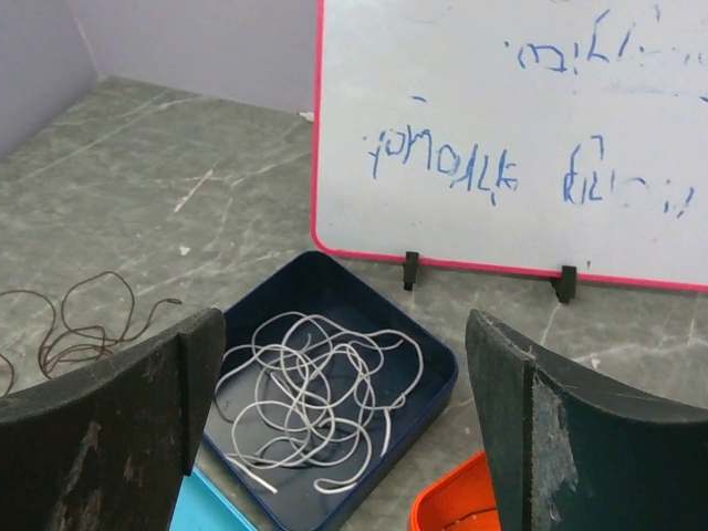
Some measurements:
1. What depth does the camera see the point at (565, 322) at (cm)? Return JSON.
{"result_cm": 46.7}
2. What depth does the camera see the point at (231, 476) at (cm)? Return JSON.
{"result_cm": 39.1}
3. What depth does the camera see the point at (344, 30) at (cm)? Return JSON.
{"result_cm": 44.6}
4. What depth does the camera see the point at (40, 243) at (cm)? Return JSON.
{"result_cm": 55.3}
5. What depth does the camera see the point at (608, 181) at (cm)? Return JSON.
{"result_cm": 43.4}
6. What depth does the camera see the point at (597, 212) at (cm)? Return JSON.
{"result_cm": 44.3}
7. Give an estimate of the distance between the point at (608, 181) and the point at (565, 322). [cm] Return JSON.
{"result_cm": 13.9}
